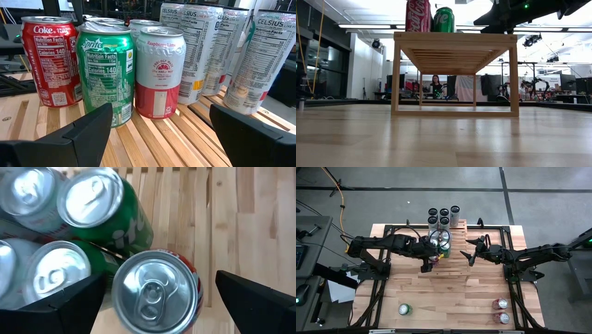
Q1. Does the hand's line of travel pass the cans @ (159, 115) at a distance of 41 mm or less? Format: JSON
A1. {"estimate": false}

Q2. how far up or down should you move the gripper, in its own frame, to line up on the raspberry-lime can @ (159, 69), in millimeters? Format: JSON Positive means up.
A2. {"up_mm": 8}

Q3. What's the approach-axis offset to the raspberry-lime can @ (159, 69) from the fingertips, in millimeters? Format: JSON
A3. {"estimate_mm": 77}

Q4. What is the forward (approach-axis) distance from the jaw tips to the cans @ (159, 115), in millimeters? Format: JSON
A4. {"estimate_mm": 88}

